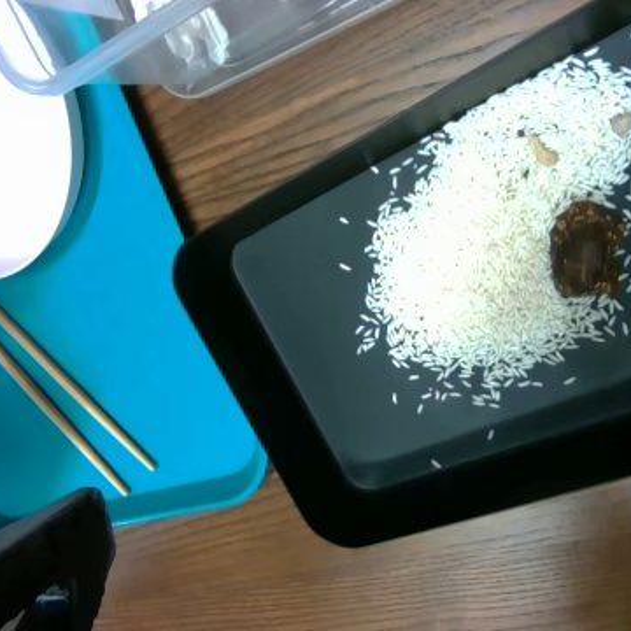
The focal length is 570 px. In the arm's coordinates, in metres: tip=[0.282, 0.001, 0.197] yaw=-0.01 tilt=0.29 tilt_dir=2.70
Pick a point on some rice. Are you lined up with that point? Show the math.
Rice: at (489, 283)
Spot straight below the gripper: (489, 264)
Error right in the picture ≈ 0.000 m
Error up in the picture ≈ -0.009 m
Picture right, in the arm's axes = (cos(yaw), sin(yaw)) = (cos(-0.01), sin(-0.01)) = (1.000, -0.010)
Picture up, in the arm's axes = (-sin(yaw), cos(yaw)) = (0.010, 1.000)
Move = error right × picture right + error up × picture up = 0.000 × (1.000, -0.010) + (-0.009) × (0.010, 1.000) = (0.000, -0.009) m
Goal = tip + move = (0.282, 0.001) + (0.000, -0.009) = (0.282, -0.008) m
Distance to move = √(0.000² + (-0.009)²) = 0.009 m
Lined up (within 0.02 m)? 0.009 < 0.02, so yes
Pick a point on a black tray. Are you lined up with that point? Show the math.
Black tray: at (333, 430)
Spot straight below the gripper: (489, 264)
Error right in the picture ≈ -0.084 m
Error up in the picture ≈ -0.105 m
Picture right, in the arm's axes = (cos(yaw), sin(yaw)) = (cos(-0.01), sin(-0.01)) = (1.000, -0.010)
Picture up, in the arm's axes = (-sin(yaw), cos(yaw)) = (0.010, 1.000)
Move = error right × picture right + error up × picture up = -0.084 × (1.000, -0.010) + (-0.105) × (0.010, 1.000) = (-0.085, -0.104) m
Goal = tip + move = (0.282, 0.001) + (-0.085, -0.104) = (0.197, -0.103) m
Distance to move = √((-0.085)² + (-0.104)²) = 0.134 m
Lined up (within 0.02 m)? 0.134 ≥ 0.02, so no
